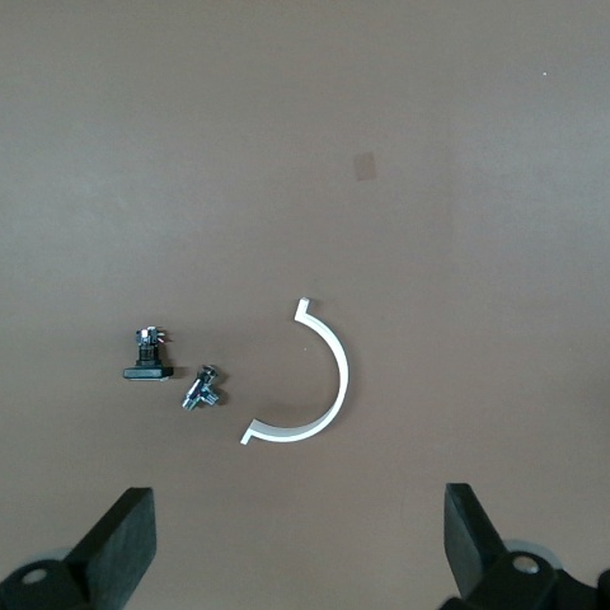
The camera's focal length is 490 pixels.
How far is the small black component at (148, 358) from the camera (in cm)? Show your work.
Real size ~ 6.3 cm
Edge pixels: (148, 327), (148, 379)
Size in pixels = 379 - 327 = 52 px
Depth = focal length * real size / size in pixels = 490 * 6.3 / 52 = 59.4 cm
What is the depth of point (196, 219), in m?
0.583
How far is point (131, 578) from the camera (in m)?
0.131
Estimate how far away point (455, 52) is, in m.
0.527
